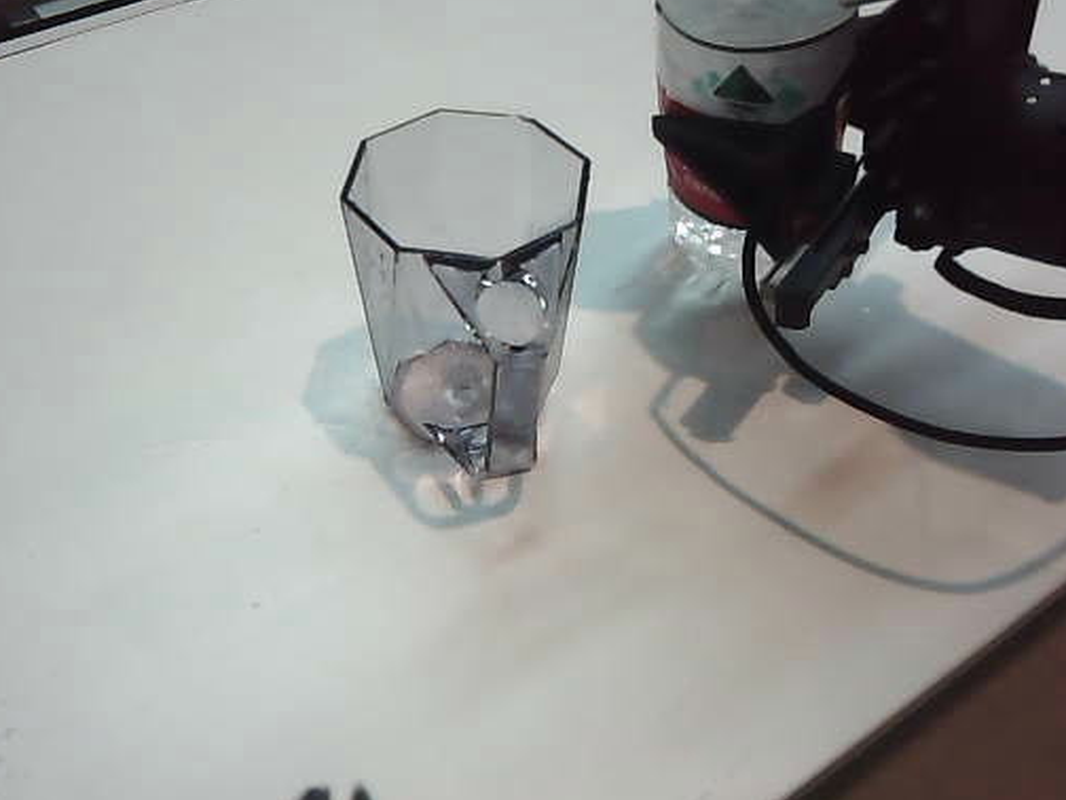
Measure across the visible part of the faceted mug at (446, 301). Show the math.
Actual span ≈ 12.1 cm
Edge pixels: (425, 443), (476, 113)
Span in pixels = √((476 - 425)² + (443 - 113)²) = 334 px
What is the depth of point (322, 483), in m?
0.363
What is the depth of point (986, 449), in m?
0.369
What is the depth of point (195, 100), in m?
0.533
